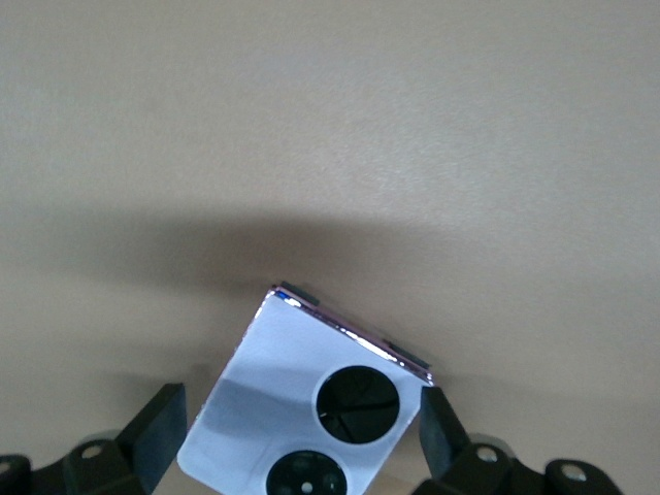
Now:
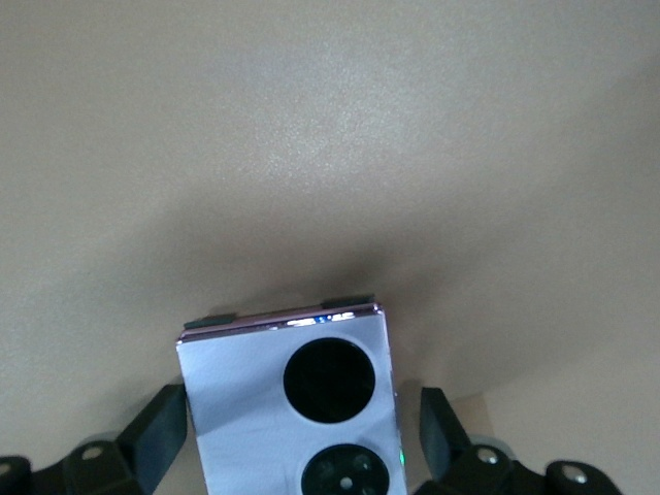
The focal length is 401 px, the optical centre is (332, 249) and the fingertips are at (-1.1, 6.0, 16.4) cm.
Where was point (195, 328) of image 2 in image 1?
[289, 290]
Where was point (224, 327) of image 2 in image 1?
[312, 307]
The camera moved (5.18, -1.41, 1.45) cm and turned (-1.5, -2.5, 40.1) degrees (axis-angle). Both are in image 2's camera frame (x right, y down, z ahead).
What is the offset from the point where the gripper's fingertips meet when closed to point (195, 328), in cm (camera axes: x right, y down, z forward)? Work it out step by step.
Match in image 1: (289, 290)
Lens distortion: small
Corrected for the turn = (289, 290) rotated by (1.5, 2.5, -40.1) degrees = (338, 292)
Shift in x = 338 - 195 = 143 px
Pixels from centre = 338 - 332 = 6 px
Depth = (focal length * move right - pixels from centre * move ahead) / shift = (401 * 5.18 - 6 * 1.45) / 143 = (2077.18 - 8.7) / 143 = 2068.48 / 143 = 14.5 cm
Right of the camera = (x - centre x) * depth / focal length = (195 - 332) * 14.5 / 401 = -5.0 cm
Down from the camera = (y - centre y) * depth / focal length = (328 - 249) * 14.5 / 401 = 2.9 cm
From the fingertips = (right, down, depth) - fingertips = (-5.0, 2.9, 14.5) - (-1.1, 6.0, 16.4) = (-3.9, -3.1, -1.9) cm
If I closed now, would that point be between the fingertips? no
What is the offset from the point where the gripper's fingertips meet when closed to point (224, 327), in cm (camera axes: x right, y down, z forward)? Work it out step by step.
Match in image 1: (312, 307)
Lens distortion: small
Corrected for the turn = (312, 307) rotated by (1.5, 2.5, -40.1) degrees = (367, 291)
Shift in x = 367 - 224 = 143 px
Pixels from centre = 367 - 332 = 35 px
Depth = (focal length * move right - pixels from centre * move ahead) / shift = (401 * 5.18 - 35 * 1.45) / 143 = (2077.18 - 50.75) / 143 = 2026.43 / 143 = 14.2 cm
Right of the camera = (x - centre x) * depth / focal length = (224 - 332) * 14.2 / 401 = -3.8 cm
Down from the camera = (y - centre y) * depth / focal length = (327 - 249) * 14.2 / 401 = 2.8 cm
From the fingertips = (right, down, depth) - fingertips = (-3.8, 2.8, 14.2) - (-1.1, 6.0, 16.4) = (-2.7, -3.2, -2.2) cm
If I closed now, would that point be between the fingertips? no
